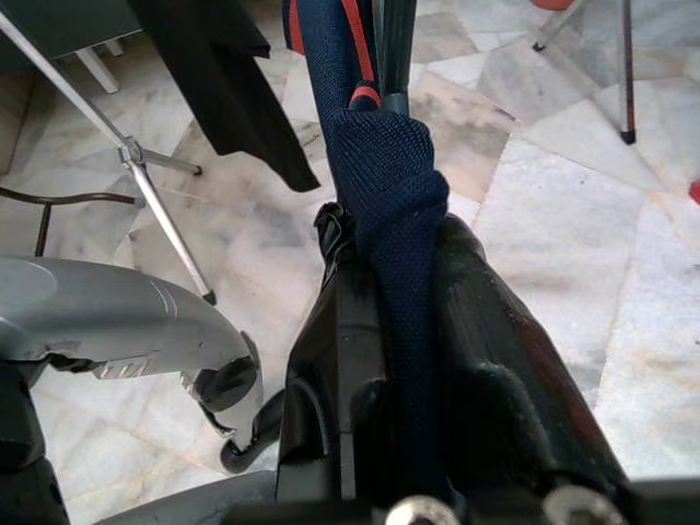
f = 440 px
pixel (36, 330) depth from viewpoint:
306 millimeters.
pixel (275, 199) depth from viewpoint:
1143 millimeters.
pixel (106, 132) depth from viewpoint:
862 millimeters.
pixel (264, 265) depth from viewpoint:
1049 millimeters.
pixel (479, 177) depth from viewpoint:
1058 millimeters.
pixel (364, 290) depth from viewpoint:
67 millimeters.
